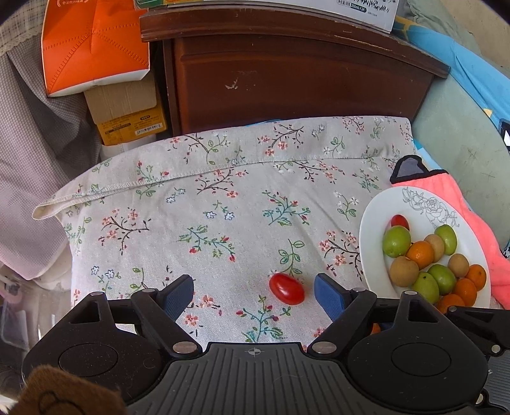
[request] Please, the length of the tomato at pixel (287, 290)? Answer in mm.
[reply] 32 mm.
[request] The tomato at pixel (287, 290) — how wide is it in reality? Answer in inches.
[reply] 0.8 in.
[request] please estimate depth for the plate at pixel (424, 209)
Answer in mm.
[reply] 242 mm.
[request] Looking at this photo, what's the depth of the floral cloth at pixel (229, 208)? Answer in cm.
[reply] 23.5 cm.
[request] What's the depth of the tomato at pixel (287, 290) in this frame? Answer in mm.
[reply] 175 mm.
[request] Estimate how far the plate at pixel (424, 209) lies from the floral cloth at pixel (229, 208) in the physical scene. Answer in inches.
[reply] 9.3 in.
